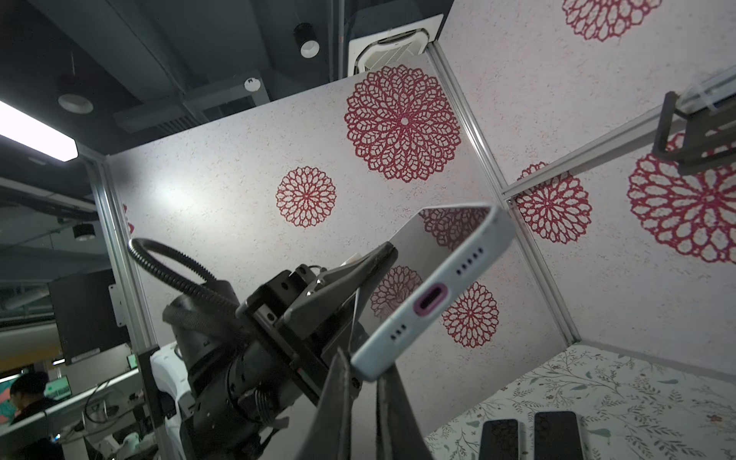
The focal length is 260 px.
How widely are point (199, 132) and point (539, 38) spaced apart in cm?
89.2

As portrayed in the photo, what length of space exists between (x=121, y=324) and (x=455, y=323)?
946 mm

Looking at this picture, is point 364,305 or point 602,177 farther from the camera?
point 602,177

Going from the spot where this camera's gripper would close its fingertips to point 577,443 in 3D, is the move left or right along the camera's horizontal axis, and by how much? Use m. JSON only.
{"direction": "right", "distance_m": 0.346}

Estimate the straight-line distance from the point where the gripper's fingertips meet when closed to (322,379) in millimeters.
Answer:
89

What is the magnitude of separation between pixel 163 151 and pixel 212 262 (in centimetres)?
33.6

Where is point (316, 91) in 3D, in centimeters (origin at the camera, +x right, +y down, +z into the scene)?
(-15.8, -39.0, 81.3)

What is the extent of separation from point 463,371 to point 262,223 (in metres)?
0.68

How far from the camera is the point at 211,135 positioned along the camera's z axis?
2.464 feet

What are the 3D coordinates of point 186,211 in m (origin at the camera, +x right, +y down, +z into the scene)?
(-0.492, -0.031, 0.703)

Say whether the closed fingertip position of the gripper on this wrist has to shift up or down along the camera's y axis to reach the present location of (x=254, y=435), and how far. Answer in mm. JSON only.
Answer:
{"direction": "down", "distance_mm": 108}

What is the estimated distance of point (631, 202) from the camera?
1.654ft

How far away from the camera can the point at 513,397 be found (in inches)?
23.36

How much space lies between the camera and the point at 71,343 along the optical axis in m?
0.65

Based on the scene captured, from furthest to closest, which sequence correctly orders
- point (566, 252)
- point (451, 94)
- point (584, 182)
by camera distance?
point (451, 94), point (566, 252), point (584, 182)

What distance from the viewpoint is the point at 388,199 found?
771 millimetres

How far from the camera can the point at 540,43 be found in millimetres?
558

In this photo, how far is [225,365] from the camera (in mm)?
210

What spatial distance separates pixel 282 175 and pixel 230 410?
637 mm

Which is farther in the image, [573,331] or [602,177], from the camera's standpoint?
[573,331]

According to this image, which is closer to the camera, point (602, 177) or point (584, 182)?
point (602, 177)

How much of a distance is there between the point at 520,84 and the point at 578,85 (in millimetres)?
140

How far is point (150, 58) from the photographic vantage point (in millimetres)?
2078

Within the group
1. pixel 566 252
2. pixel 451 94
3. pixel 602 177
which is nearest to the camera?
pixel 602 177

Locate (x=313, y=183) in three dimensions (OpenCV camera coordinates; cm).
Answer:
(-15.3, -11.0, 75.6)

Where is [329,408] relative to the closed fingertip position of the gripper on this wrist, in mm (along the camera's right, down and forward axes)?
(-9, -5, -27)

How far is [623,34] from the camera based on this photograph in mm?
426
